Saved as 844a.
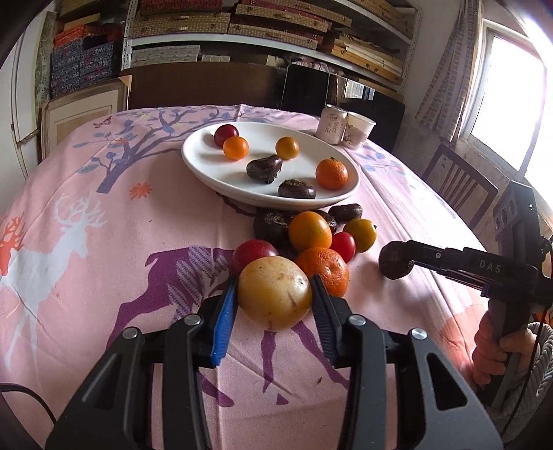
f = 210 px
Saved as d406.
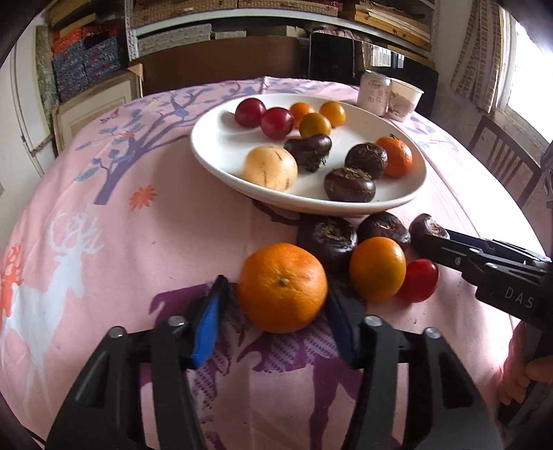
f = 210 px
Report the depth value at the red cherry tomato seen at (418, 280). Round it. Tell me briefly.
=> Maybe 4 inches.
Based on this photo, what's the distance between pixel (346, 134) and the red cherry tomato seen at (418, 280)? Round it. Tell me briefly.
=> Best guess: 9 inches.
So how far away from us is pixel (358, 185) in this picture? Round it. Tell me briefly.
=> Roughly 6 inches from the viewpoint.
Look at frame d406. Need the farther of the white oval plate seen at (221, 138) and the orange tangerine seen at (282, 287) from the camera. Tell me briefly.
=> The white oval plate is more distant.
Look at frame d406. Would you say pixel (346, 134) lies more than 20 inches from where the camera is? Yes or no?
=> no
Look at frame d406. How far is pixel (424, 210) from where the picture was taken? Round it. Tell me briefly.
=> About 7 inches.
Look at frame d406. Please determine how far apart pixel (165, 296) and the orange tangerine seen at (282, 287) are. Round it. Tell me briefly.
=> Estimated: 3 inches.
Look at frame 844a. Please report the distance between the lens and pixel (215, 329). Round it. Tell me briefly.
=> Looks like 3 inches.
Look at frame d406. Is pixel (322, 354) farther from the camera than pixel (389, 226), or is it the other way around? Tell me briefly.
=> That would be pixel (389, 226).
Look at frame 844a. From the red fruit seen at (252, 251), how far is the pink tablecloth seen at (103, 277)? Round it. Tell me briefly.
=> I get 5 inches.
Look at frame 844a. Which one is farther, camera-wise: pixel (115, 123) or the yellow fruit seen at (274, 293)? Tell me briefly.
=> The farther one is pixel (115, 123).
